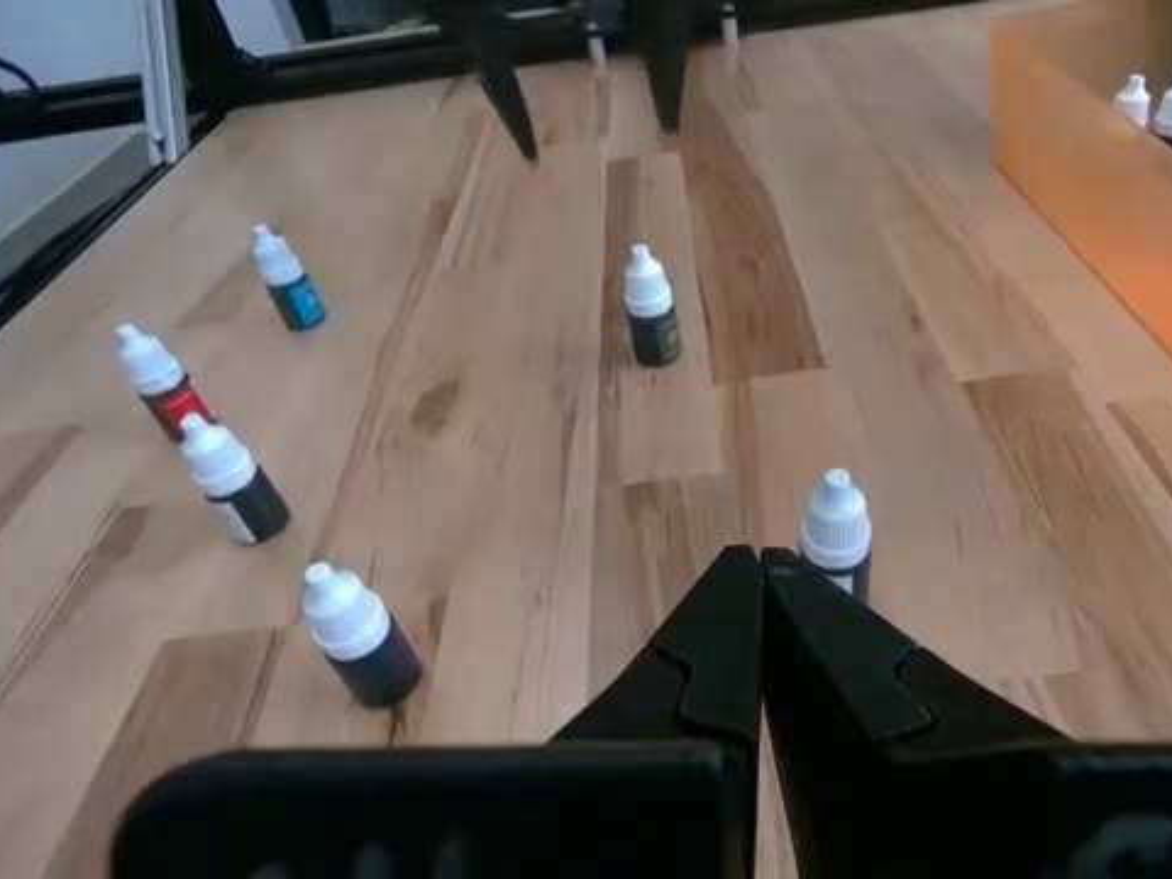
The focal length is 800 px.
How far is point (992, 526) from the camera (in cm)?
23.7
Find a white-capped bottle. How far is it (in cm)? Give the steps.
Location: (836, 528)
Edges: (802, 534), (870, 534)
Size in the image = 870 - 802 = 68 px
True size ~ 1.7 cm
Depth = focal length * true size / size in the image = 800 * 1.7 / 68 = 20.0 cm
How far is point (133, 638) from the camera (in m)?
0.24
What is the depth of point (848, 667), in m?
0.07
